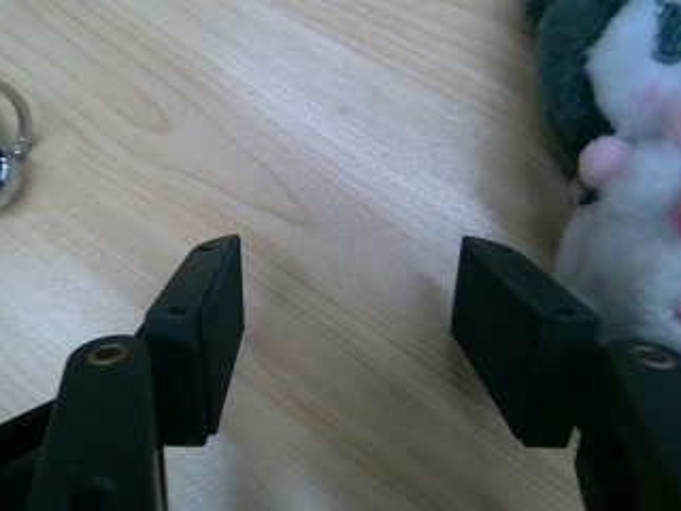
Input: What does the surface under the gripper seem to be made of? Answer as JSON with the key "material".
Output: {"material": "wood or wood-look laminate"}
Input: What distance separates the plush keychain toy seen at 669,182 from the camera, in cm? Digits only.
Output: 8.0
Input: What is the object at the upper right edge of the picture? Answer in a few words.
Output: A fluffy plush toy
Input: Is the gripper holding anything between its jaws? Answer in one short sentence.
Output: No, there is nothing between the gripper's open jaws.
Input: Distance of the spot at pixel 205,124 from camera < 20cm? (yes/no)
Output: Yes.
Input: Estimate the true distance between the spot at pixel 69,24 and the spot at pixel 205,124. Report lengths in cm. Digits only.
Output: 5.5
